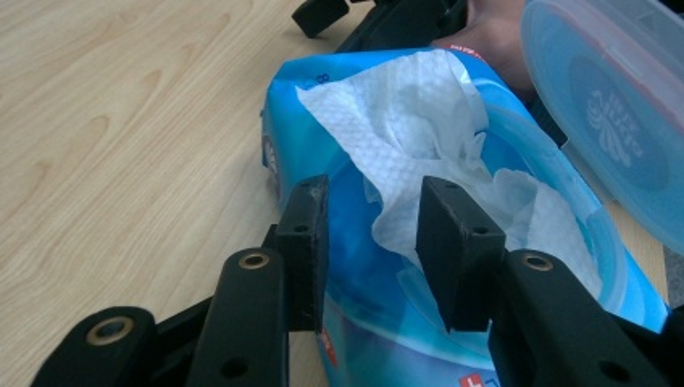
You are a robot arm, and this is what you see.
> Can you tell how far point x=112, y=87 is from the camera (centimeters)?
22.8 cm
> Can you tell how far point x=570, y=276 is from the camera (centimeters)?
6.5 cm
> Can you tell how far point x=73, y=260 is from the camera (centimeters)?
16.6 cm
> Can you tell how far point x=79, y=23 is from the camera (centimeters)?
25.7 cm
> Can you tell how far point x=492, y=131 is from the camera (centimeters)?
14.5 cm
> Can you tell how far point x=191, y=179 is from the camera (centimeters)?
19.8 cm
